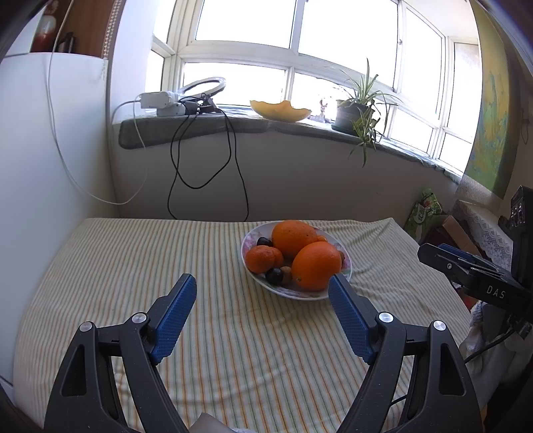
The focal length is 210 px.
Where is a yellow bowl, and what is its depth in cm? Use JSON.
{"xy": [282, 112], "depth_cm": 48.6}
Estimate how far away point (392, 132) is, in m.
1.320
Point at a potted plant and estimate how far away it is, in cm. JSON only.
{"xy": [354, 119], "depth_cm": 49.3}
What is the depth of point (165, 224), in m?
0.375
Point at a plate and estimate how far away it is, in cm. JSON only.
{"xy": [291, 290], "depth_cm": 26.3}
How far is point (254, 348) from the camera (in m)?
0.202
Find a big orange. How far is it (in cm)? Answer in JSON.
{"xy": [317, 262], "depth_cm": 24.9}
